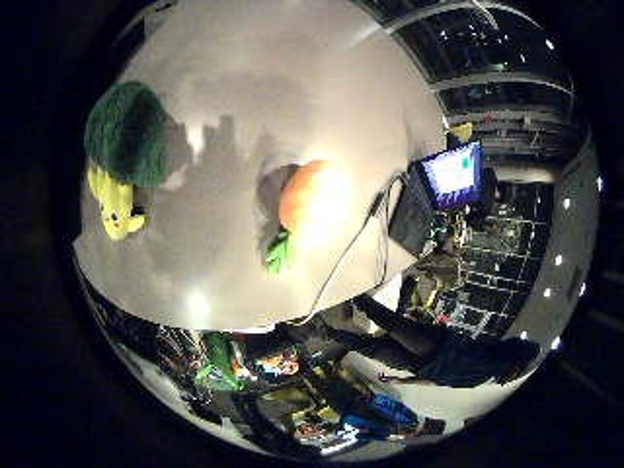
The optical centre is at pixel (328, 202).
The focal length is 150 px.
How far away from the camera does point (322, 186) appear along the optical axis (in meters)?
0.151

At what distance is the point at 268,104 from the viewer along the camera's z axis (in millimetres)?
179

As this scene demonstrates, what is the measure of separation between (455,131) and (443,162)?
189.1 cm

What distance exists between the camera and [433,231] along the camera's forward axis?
0.632m

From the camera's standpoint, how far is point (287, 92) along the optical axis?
0.634ft

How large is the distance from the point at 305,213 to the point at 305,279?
0.516 ft

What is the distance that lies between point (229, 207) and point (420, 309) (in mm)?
3428

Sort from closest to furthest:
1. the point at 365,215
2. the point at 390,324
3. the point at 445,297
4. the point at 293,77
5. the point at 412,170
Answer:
the point at 293,77, the point at 365,215, the point at 412,170, the point at 390,324, the point at 445,297

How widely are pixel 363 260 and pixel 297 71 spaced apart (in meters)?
0.413

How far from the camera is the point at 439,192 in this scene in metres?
0.505

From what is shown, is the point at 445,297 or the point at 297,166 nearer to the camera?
the point at 297,166

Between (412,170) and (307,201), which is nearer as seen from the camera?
(307,201)

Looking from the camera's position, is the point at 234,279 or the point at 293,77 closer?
the point at 234,279

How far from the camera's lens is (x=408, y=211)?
42.5 cm

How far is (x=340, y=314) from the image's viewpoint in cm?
123.2

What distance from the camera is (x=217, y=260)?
0.152 metres

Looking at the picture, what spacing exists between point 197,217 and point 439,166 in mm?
596

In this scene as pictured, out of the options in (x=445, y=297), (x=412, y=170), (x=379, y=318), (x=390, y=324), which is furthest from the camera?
(x=445, y=297)

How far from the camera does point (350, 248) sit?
0.954 feet

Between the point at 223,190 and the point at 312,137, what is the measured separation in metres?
0.154

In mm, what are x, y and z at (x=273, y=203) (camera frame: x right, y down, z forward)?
(-81, 11, 199)

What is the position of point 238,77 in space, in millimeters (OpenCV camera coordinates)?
(-131, -168, 145)

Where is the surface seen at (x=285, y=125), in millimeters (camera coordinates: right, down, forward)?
(-68, -104, 199)
